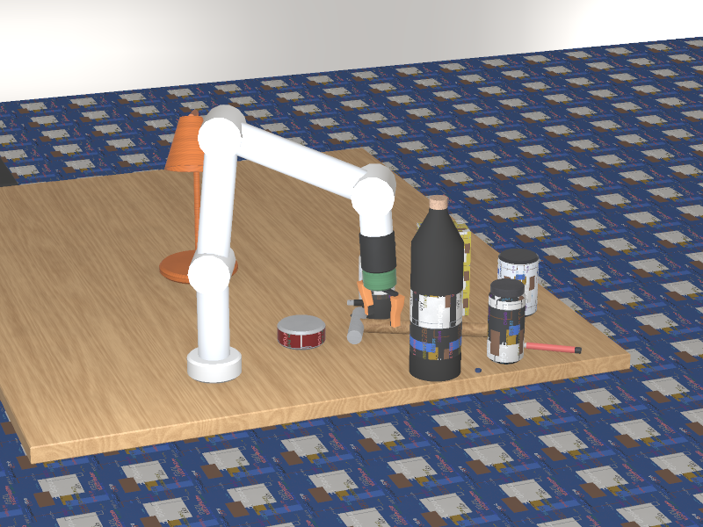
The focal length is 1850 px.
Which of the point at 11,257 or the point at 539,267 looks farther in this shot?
the point at 539,267

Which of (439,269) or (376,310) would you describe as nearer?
(439,269)

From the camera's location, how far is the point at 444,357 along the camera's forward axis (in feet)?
10.17

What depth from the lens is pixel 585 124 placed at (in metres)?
7.24

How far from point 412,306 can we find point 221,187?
0.38 metres

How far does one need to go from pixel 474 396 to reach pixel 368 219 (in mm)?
1938

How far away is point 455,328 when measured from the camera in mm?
3092

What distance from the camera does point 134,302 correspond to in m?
3.44

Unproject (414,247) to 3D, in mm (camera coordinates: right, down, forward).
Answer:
(103, -27, 3053)

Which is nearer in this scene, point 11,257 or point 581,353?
point 581,353

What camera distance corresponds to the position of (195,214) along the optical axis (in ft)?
11.71

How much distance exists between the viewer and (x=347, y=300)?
3425mm

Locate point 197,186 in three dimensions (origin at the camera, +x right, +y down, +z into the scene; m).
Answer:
(-0.296, -0.148, 3.559)

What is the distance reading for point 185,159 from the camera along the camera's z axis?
10.469ft

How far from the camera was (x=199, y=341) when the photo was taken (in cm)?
310.4

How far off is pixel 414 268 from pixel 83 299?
2.366 ft

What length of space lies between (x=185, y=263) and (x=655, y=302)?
2270 millimetres
